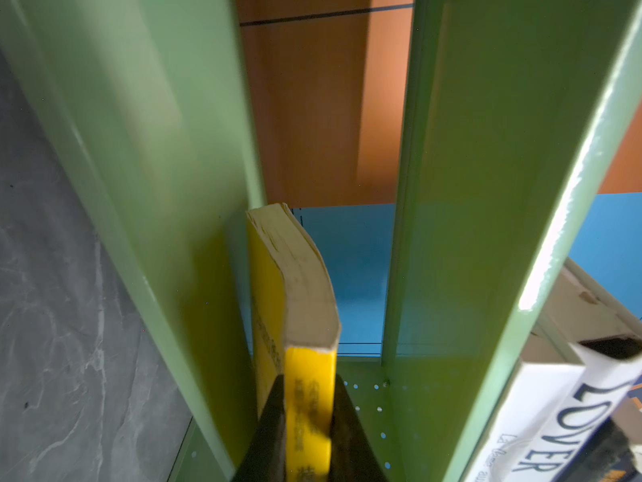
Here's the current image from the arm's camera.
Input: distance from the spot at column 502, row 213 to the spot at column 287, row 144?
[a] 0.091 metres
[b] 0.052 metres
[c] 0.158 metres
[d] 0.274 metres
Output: d
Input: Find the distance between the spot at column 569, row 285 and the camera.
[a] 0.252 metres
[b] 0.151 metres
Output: b
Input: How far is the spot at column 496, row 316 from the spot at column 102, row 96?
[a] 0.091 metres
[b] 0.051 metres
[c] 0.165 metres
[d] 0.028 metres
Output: c
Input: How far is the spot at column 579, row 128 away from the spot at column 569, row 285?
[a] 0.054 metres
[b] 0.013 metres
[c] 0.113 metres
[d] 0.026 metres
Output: c
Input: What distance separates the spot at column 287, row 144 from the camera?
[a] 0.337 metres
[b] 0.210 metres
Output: a
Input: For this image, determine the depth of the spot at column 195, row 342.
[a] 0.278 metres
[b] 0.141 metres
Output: b
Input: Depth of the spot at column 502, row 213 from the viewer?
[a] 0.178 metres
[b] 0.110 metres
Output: b
